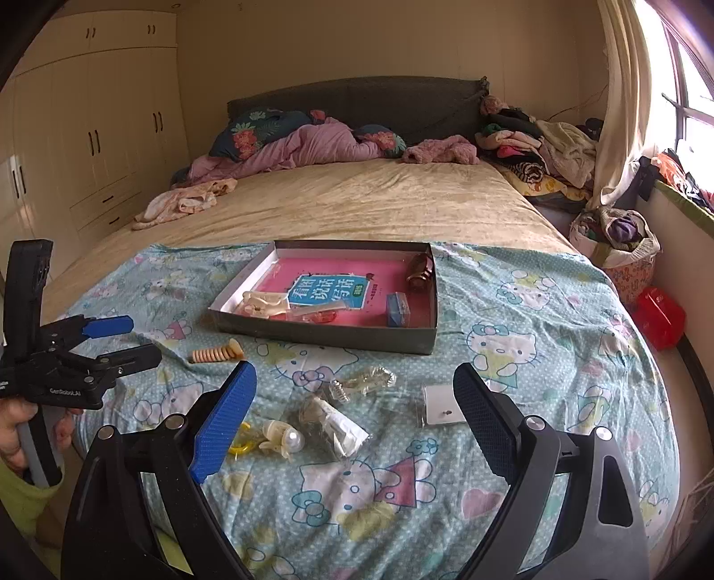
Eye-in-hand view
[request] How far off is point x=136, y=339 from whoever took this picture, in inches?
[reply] That's 13.0 in.
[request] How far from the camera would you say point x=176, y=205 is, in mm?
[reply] That's 968 mm.
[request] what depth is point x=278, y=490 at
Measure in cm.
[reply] 19.1 cm or so.
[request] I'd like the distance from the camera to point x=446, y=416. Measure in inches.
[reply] Roughly 9.2 in.
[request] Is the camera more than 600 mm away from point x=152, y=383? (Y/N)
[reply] N
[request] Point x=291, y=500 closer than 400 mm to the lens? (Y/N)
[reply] Y
